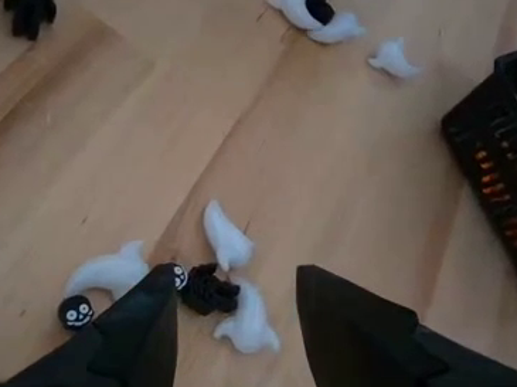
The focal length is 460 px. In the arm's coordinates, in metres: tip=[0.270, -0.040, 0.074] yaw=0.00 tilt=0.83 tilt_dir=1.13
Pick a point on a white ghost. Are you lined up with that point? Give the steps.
White ghost: pixel (116, 271)
Spot straight below the gripper: (141, 325)
Gap right in the picture ≈ -0.013 m
Gap up in the picture ≈ 0.018 m
Picture right, in the arm's axes = (cos(yaw), sin(yaw)) = (cos(0.00), sin(0.00)) = (1.000, 0.000)
Picture up, in the arm's axes = (-sin(yaw), cos(yaw)) = (0.000, 1.000)
Move = gap right · picture right + gap up · picture up = -0.013 · (1.000, 0.000) + 0.018 · (0.000, 1.000) = (-0.013, 0.018) m
Goal = tip + move = (0.270, -0.040) + (-0.013, 0.018) = (0.257, -0.022) m
Distance to move = √((-0.013)² + 0.018²) = 0.022 m
Lined up (within 0.02 m)? 0.022 ≥ 0.02, so no
